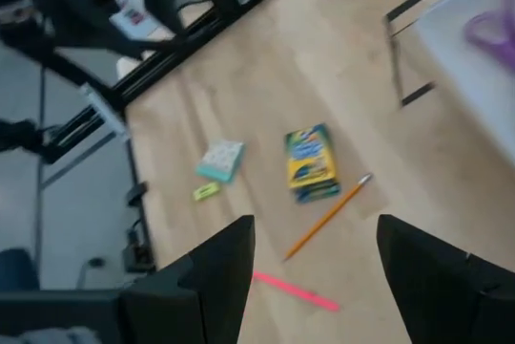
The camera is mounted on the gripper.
<question>Side offset from my fingertips to the purple-handled scissors at 514,51, in cm?</question>
<answer>Right 20.2 centimetres</answer>
<question>left/right distance from the fingertips to the orange pencil
In cm, please.</question>
<answer>Right 11.3 centimetres</answer>
<question>What's the tool-frame vertical offset between the gripper's line and the purple-handled scissors at 514,51, in cm?</question>
<answer>Up 6.3 centimetres</answer>
<question>Please find the distance between the crayon box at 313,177 and the gripper's fingertips. In cm, please.</question>
<answer>36.8 centimetres</answer>
